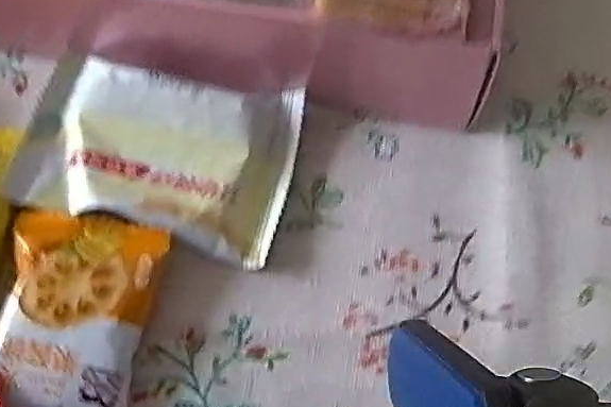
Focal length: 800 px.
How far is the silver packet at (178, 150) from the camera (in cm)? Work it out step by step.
True size ≈ 8.7 cm
Endpoints: (37, 110), (289, 183)
Size in pixels = √((289 - 37)² + (183 - 110)²) = 262 px
Distance from the camera = focal length · true size / size in pixels = 800 · 8.7 / 262 = 26.6 cm
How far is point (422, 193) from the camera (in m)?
0.25
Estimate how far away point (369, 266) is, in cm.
23.9
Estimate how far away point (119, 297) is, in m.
0.23
